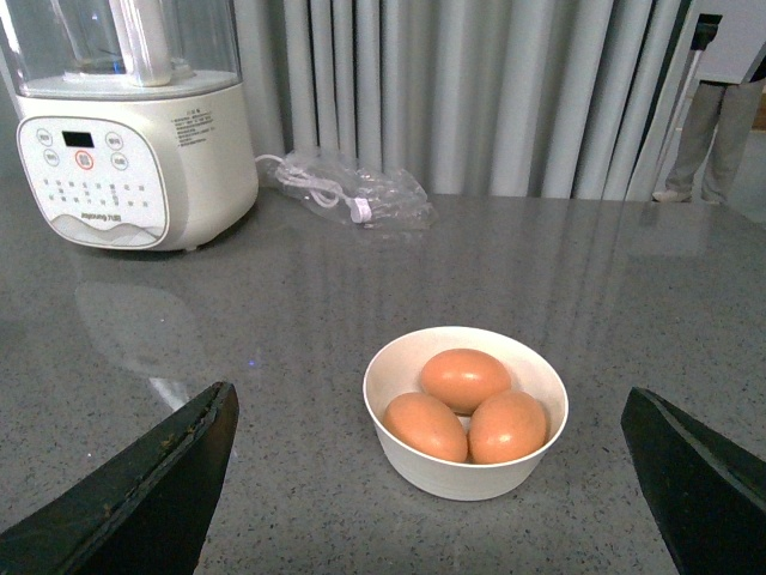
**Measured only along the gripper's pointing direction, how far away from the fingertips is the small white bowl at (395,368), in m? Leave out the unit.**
0.169

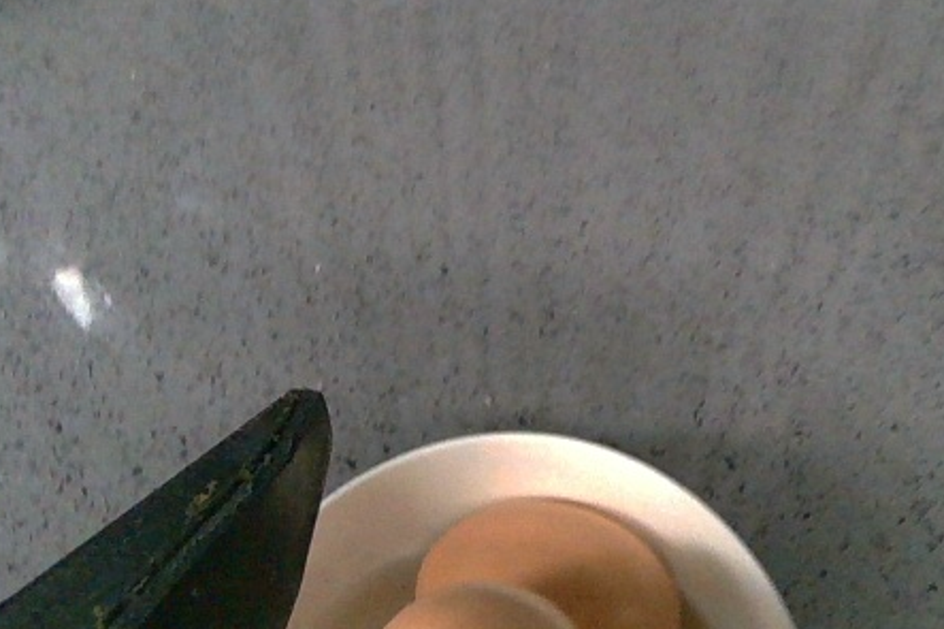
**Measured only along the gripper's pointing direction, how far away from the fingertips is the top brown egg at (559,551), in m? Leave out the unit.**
0.042

